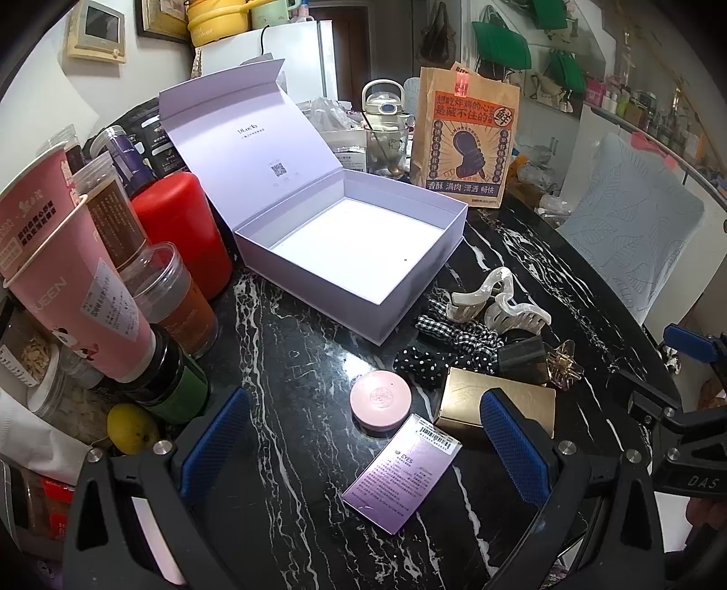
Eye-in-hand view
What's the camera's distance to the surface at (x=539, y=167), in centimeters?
About 169.1 cm.

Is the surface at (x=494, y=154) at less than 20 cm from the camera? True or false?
false

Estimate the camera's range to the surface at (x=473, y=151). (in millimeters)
It's about 364 mm away.

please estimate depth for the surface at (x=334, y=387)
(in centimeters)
The depth is 24.7 cm.

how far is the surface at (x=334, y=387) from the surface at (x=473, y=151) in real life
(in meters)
roughly 0.394 m

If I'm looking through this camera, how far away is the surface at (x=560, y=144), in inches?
About 58.3 in.

